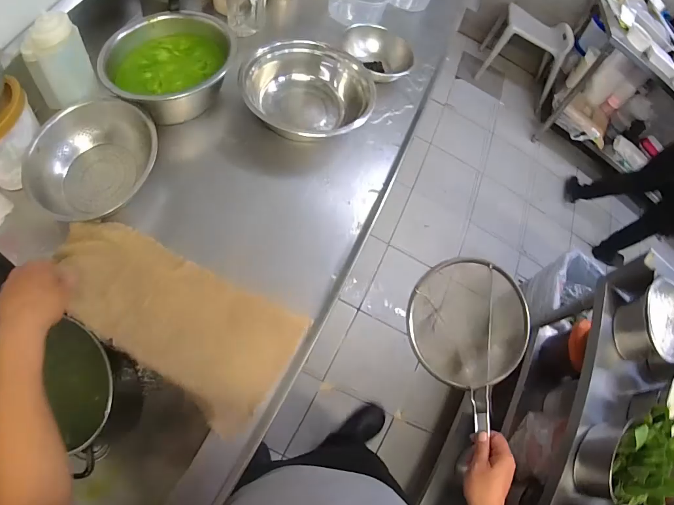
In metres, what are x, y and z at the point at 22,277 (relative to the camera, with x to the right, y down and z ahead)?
(-0.340, 0.030, 0.342)

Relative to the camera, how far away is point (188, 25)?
2.025ft

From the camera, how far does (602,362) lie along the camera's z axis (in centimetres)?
72.2

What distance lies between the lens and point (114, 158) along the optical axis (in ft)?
1.936

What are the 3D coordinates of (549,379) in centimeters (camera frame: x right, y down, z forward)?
(63.9, 37.1, 103.5)

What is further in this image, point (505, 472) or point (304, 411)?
point (304, 411)

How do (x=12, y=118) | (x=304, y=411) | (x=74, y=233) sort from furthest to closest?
1. (x=304, y=411)
2. (x=74, y=233)
3. (x=12, y=118)

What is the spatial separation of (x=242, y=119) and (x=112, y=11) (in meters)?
0.424

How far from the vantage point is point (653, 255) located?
2.265ft

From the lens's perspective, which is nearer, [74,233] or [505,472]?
[505,472]

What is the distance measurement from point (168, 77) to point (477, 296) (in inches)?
24.49

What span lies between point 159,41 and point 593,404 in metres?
1.149

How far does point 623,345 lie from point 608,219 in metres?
1.755

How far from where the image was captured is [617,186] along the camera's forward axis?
2.223m

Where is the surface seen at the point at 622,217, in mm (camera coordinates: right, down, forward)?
(1851, -207, 2103)

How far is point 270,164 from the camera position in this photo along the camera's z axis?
67.9 centimetres

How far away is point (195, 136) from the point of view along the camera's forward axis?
0.690m

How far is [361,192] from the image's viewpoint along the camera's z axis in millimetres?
669

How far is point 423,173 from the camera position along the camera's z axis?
1.847m

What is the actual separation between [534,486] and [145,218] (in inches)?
40.46

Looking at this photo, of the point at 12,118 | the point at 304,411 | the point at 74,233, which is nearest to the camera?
the point at 12,118

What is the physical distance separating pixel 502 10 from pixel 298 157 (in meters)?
2.616
